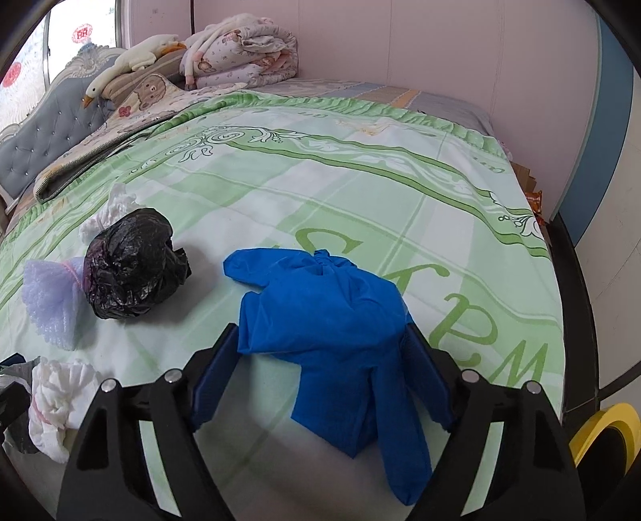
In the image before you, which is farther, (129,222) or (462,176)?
(462,176)

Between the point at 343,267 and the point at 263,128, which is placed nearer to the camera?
the point at 343,267

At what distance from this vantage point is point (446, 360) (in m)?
0.077

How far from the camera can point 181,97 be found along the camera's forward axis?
799 millimetres

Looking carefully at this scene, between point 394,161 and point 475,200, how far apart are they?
0.107m

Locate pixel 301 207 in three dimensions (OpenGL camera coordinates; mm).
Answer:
(-18, 44, -204)

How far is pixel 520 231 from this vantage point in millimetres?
206

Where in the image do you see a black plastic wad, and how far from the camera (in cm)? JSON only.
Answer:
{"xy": [132, 269], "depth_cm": 9.6}

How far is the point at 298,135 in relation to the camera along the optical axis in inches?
14.07

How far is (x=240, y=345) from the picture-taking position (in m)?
0.103

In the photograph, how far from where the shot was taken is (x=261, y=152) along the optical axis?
0.306 m

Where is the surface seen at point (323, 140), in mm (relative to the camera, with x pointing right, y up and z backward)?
(1, 175, -332)

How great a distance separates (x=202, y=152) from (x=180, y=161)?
0.037m

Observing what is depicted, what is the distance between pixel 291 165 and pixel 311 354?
0.752ft

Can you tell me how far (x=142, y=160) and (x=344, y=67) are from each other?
1356 mm

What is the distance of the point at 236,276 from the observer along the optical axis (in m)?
0.141

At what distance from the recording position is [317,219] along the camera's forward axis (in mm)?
192

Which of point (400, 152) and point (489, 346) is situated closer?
point (489, 346)

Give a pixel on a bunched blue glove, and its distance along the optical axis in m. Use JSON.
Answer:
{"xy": [328, 321], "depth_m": 0.098}
